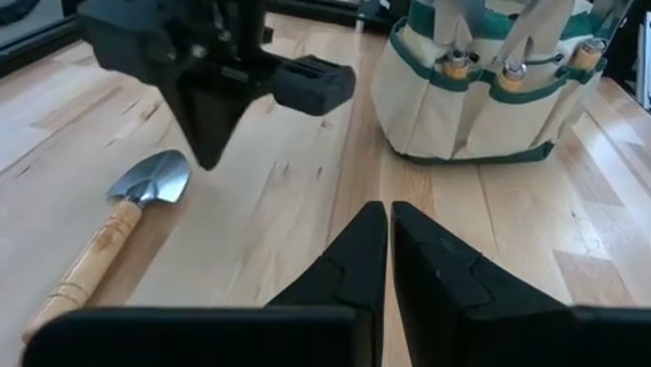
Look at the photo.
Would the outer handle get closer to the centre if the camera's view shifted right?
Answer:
no
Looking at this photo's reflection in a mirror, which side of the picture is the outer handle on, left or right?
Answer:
right
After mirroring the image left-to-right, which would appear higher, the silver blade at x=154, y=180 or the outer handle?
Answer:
the silver blade
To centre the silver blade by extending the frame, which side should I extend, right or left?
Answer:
left
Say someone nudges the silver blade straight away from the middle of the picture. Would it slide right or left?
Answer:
left
